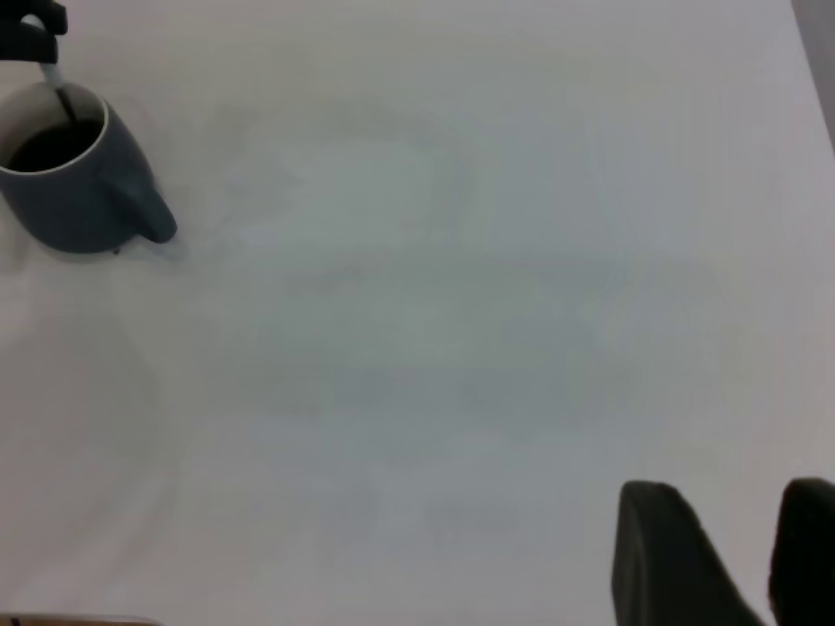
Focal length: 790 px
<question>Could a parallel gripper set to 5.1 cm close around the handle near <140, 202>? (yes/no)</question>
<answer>yes</answer>
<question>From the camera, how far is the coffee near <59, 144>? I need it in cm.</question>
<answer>It's 53.0 cm away.</answer>
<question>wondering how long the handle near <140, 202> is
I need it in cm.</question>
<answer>Looks like 5.4 cm.</answer>
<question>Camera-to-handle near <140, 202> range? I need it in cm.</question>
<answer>About 51.8 cm from the camera.</answer>
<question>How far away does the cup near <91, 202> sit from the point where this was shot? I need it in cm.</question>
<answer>Its depth is about 50.8 cm.</answer>
